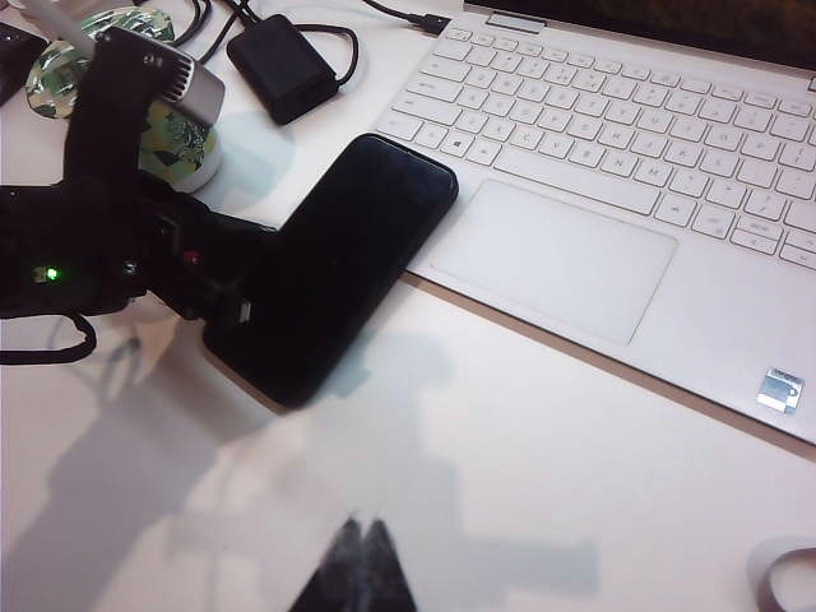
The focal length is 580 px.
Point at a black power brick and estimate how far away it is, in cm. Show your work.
Pixel: (283, 66)
Opposite edges: (252, 88), (313, 46)
Size in the image = √((313 − 252)² + (88 − 46)²) = 74 px
Physical size ≈ 5.4 cm
Depth = focal length × physical size ÷ size in the image = 580 × 5.4 ÷ 74 = 42.3 cm
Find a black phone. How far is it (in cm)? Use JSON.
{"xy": [346, 249], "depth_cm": 33.2}
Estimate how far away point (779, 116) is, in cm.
32.4
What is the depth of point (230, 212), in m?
0.39
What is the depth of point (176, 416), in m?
0.32
